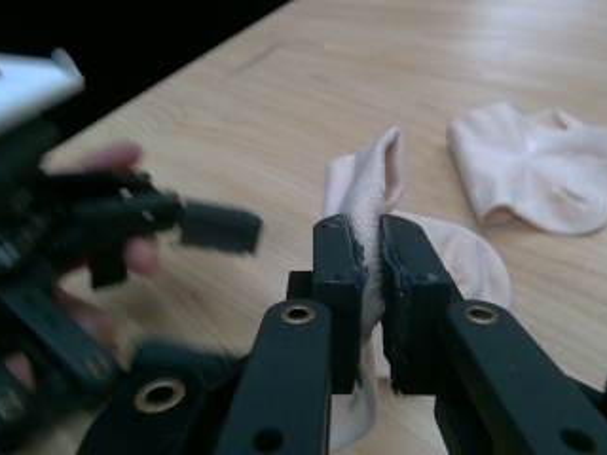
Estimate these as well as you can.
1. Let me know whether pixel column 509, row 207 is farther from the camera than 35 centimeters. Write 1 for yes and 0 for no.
0
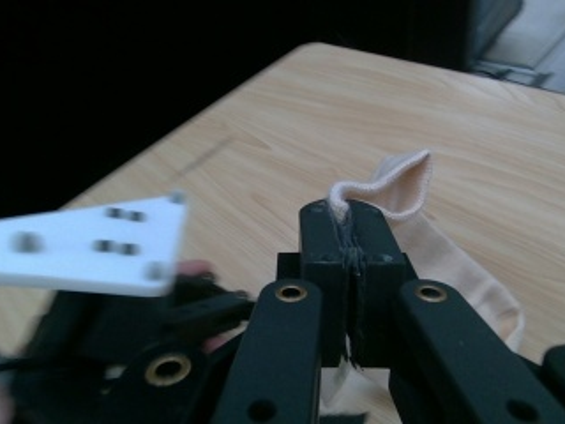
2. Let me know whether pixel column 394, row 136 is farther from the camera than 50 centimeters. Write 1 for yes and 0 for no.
0
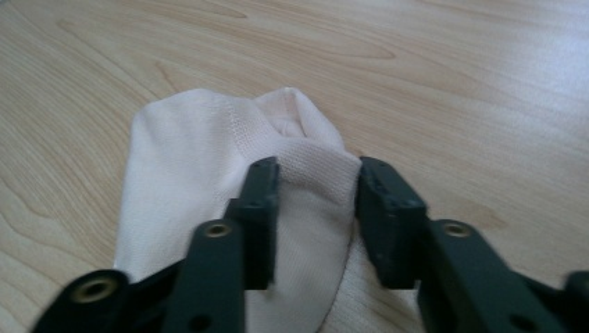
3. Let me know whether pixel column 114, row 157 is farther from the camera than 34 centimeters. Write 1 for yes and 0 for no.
0
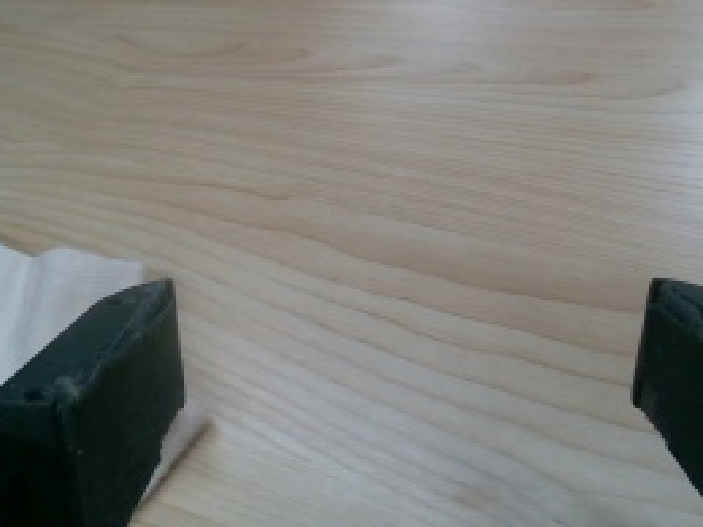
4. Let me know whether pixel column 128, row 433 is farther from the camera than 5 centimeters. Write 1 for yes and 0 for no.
1
